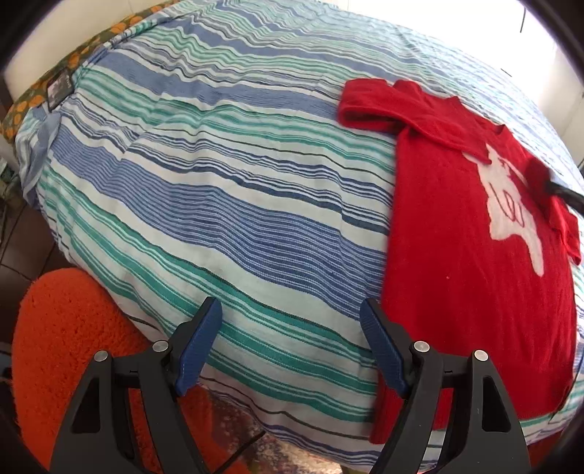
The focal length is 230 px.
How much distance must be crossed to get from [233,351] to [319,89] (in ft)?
1.083

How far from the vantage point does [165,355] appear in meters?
0.065

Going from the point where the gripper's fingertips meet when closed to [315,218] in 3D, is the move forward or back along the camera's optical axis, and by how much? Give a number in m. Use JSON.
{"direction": "forward", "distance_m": 0.034}

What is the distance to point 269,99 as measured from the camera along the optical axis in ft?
0.843

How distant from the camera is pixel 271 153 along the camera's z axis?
20.4cm

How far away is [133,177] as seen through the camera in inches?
7.49

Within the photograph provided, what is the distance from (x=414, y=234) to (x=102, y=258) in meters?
0.248

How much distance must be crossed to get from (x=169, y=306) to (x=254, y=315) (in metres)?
0.052

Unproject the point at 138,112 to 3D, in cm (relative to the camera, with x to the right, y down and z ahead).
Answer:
(-24.5, -20.6, 25.7)

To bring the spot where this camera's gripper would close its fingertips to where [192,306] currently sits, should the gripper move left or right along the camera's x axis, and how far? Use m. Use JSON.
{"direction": "left", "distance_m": 0.056}

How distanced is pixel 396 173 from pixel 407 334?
6.26 inches

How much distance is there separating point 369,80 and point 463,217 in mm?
245

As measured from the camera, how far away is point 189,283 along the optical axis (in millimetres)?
125

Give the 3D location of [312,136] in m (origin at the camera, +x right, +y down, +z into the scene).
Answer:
(0.023, -0.106, 0.216)

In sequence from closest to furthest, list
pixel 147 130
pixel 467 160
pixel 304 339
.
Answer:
pixel 304 339, pixel 467 160, pixel 147 130

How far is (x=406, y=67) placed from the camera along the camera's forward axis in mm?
352

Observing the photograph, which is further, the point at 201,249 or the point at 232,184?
the point at 232,184

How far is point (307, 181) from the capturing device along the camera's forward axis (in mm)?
185

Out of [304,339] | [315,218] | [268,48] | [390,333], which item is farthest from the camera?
[268,48]

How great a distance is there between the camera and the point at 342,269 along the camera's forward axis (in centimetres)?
14.6

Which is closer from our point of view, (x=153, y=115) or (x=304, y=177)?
(x=304, y=177)

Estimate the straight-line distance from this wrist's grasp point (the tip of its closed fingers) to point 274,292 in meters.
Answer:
0.010

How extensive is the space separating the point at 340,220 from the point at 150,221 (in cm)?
15.4

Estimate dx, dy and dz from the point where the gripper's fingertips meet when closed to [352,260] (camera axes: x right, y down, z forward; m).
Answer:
(0.044, -0.020, 0.020)

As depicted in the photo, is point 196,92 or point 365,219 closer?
point 365,219

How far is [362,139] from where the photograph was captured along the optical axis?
21.7 centimetres

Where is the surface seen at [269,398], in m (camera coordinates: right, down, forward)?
(-0.012, 0.090, 0.102)
